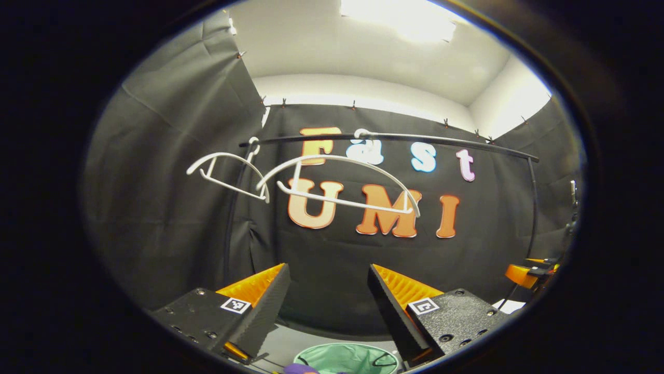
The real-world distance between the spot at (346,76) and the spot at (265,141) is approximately 2017 mm.
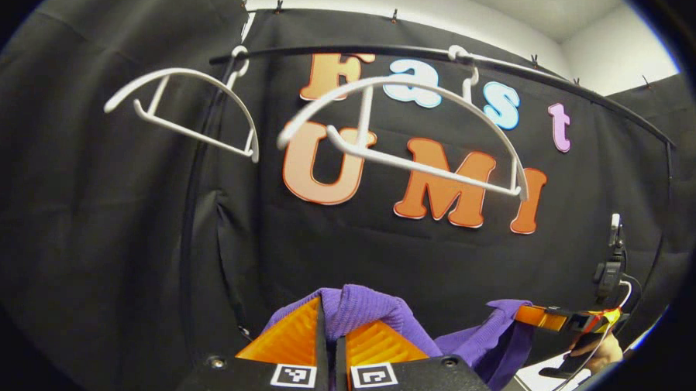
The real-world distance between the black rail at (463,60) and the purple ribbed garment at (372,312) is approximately 313 mm.
